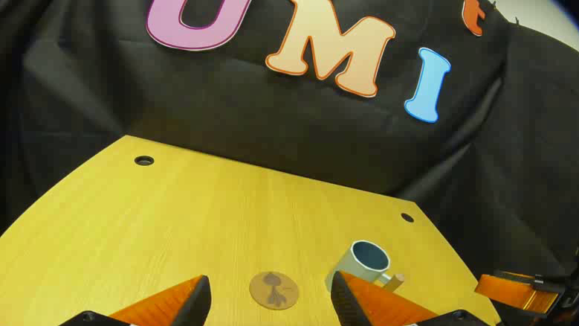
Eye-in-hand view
> Give me the range from the camera to the surface at (x=226, y=316).
The distance between the lens and the surface at (x=226, y=316) is 24.5 cm.
> What distance is the surface at (x=271, y=114) from the camera at?
From the viewpoint of this photo, the surface at (x=271, y=114) is 67.3 cm away.
> Give me the range from the camera to the surface at (x=351, y=228).
The distance between the camera and the surface at (x=351, y=228) comes out to 56.8 cm.
